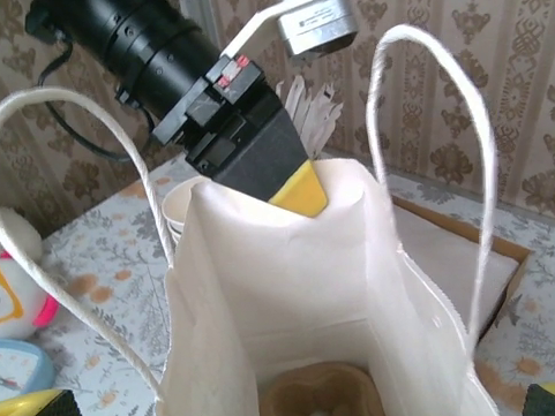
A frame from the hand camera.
> The white paper bag at (275,289) is the goal: which vertical direction on screen gets the brown insert at (321,409) there?
Up
> Does the white paper bag at (275,289) appear to the left of the jaws? Answer yes or no.
Yes
> Horizontally in the image, which side of the brown insert at (321,409) is the gripper on?
Left
